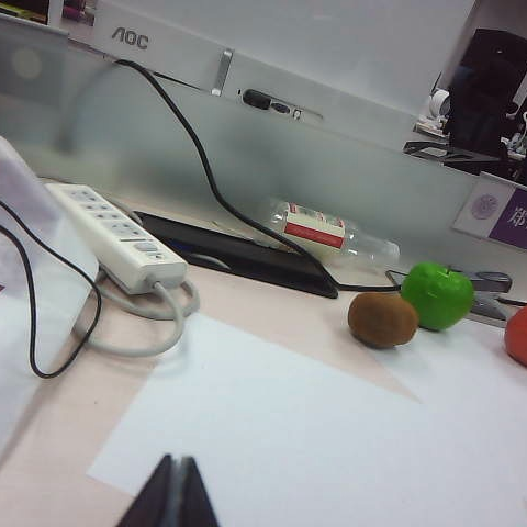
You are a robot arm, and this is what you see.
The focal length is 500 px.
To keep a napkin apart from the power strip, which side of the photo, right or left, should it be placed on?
Right
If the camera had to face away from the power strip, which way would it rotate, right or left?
Right
